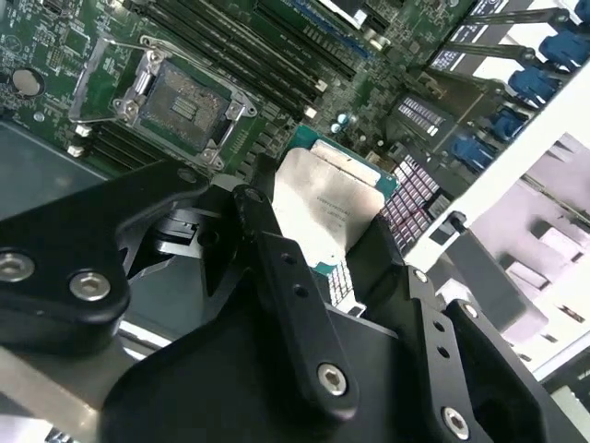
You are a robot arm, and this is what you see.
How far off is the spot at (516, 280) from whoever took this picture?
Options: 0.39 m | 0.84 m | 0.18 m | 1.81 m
0.39 m
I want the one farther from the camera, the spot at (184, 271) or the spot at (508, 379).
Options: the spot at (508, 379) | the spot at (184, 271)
the spot at (184, 271)
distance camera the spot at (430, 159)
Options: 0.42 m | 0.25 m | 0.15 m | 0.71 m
0.25 m
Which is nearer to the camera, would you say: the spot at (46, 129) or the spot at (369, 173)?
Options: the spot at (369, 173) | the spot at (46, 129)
the spot at (369, 173)
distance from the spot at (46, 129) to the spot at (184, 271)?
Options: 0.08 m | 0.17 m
0.17 m
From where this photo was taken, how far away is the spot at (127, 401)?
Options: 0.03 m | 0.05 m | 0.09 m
0.05 m
